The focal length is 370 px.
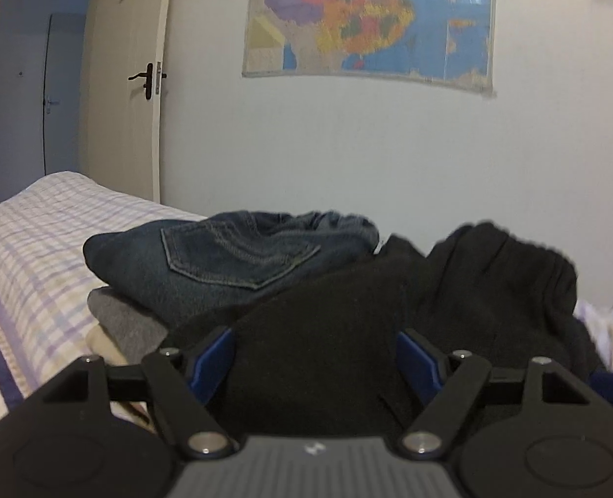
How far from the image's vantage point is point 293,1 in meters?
1.23

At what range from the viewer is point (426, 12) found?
987mm

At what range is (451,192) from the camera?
112.9 centimetres

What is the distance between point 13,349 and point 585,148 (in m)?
1.42

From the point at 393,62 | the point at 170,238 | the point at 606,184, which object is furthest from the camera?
the point at 393,62

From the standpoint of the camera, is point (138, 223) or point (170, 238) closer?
point (170, 238)

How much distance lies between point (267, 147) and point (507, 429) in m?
1.51

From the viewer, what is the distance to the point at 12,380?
13.99 inches

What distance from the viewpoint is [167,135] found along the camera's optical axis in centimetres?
175.5

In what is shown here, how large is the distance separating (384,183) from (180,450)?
1260mm

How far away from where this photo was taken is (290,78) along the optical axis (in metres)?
1.33

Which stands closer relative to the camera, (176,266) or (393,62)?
(176,266)

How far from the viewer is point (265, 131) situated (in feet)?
4.79

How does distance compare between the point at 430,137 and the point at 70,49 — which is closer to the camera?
the point at 430,137

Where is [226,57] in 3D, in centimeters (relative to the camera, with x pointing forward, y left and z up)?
(146.2, 36.3, 86.0)

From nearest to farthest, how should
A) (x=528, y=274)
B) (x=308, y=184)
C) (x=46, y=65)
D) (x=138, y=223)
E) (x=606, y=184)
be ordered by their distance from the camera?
(x=528, y=274) < (x=138, y=223) < (x=606, y=184) < (x=308, y=184) < (x=46, y=65)

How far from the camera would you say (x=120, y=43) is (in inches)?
64.50

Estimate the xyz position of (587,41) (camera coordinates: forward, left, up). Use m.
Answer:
(0.723, -0.842, 0.629)

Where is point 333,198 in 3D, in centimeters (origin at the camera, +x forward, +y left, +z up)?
(137.9, -10.3, 19.0)

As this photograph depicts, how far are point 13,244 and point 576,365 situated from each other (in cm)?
89.8

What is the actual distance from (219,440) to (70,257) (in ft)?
2.09

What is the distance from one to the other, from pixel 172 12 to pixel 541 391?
2.08 metres

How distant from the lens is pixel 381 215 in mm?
1295
